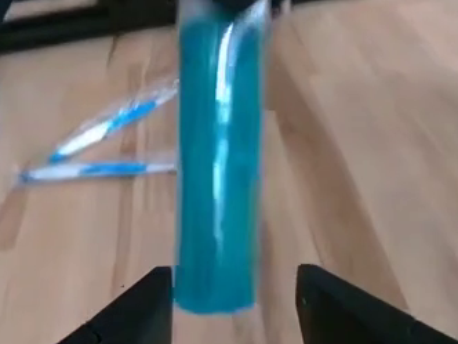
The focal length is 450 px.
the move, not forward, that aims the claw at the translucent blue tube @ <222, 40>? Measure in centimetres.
0.5 cm left; 5.5 cm up.

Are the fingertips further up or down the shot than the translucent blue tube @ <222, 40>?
Down.

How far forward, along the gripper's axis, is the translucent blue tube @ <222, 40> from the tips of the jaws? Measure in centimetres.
~1.3 cm.

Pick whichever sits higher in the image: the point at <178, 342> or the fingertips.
The fingertips.

